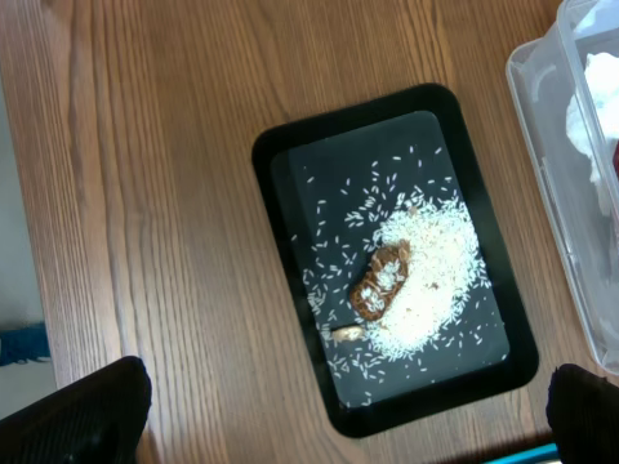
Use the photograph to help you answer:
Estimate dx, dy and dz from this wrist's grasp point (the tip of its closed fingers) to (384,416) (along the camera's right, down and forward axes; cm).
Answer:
(6.0, 13.4, 28.0)

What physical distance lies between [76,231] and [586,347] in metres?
0.492

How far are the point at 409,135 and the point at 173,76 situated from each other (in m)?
0.233

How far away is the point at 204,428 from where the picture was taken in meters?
0.394

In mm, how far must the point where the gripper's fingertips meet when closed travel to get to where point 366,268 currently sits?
296

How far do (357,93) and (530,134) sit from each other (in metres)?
0.170

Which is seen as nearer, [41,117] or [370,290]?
[370,290]

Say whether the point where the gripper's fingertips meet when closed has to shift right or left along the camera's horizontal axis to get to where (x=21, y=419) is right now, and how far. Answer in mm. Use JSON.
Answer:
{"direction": "left", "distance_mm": 53}

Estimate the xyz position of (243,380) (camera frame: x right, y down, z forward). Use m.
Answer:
(-0.060, 0.137, 0.393)

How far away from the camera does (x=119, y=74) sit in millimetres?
421

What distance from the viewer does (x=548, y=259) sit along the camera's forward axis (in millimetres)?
375

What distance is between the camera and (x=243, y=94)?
410 mm

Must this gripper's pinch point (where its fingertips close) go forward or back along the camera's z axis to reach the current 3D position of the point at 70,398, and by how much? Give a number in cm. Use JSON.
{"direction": "back", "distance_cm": 1.9}

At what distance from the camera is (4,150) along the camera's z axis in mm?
1310

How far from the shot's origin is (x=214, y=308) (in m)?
0.399

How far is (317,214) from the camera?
394 mm

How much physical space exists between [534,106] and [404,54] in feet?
0.442

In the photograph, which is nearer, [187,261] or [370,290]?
[370,290]

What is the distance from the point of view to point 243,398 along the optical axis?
392 millimetres

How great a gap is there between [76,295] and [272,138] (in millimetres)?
235

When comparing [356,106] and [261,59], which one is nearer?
[356,106]

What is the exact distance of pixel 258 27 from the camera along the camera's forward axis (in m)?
0.413

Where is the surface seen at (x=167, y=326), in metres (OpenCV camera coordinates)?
(-0.131, 0.088, 0.402)

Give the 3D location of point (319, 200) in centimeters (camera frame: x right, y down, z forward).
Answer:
(1.0, -3.0, 39.5)

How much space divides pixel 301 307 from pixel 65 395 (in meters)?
0.314
